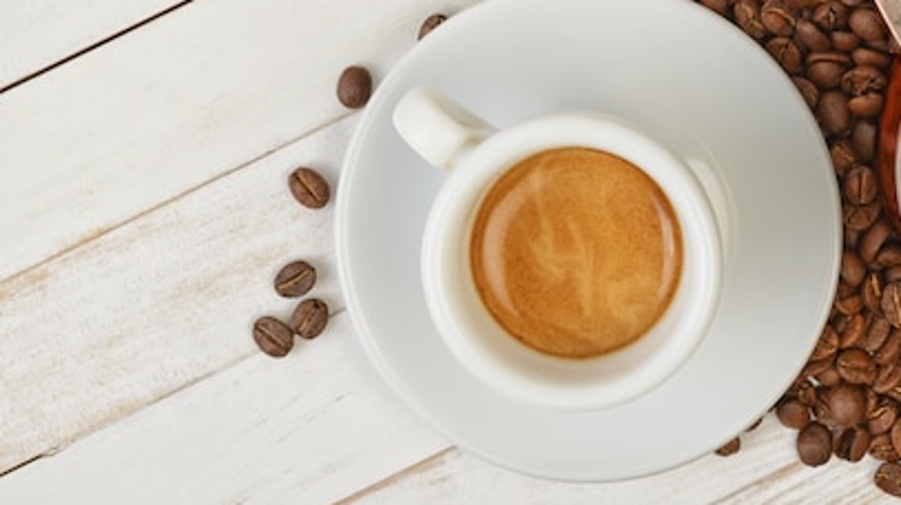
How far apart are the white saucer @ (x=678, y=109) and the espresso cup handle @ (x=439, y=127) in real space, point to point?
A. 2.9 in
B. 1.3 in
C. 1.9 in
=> A.
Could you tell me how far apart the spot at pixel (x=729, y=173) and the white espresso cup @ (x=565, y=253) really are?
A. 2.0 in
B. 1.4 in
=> A.
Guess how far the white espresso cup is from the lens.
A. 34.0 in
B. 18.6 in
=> B.
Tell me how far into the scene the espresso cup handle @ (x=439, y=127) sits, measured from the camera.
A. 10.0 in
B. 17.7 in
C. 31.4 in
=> B.
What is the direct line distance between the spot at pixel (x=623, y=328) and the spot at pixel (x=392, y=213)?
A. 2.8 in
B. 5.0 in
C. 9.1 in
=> A.
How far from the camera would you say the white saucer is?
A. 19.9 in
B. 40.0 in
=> A.
